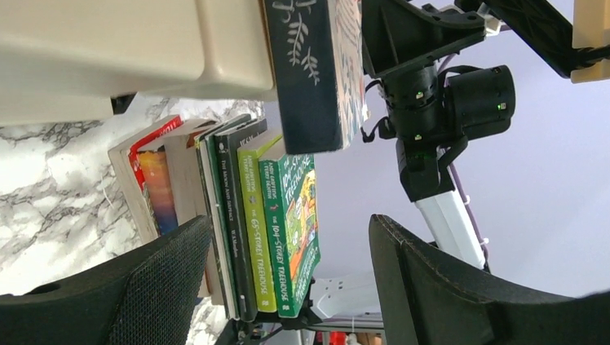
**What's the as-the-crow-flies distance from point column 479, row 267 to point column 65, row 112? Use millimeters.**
544 millimeters.

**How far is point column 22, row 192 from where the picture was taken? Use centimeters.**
27.2 centimeters.

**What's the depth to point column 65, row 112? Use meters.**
0.289 meters.

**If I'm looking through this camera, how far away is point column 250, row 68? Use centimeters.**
9.7 centimeters.

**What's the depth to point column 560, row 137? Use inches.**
31.7 inches.

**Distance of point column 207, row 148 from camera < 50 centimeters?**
Yes.

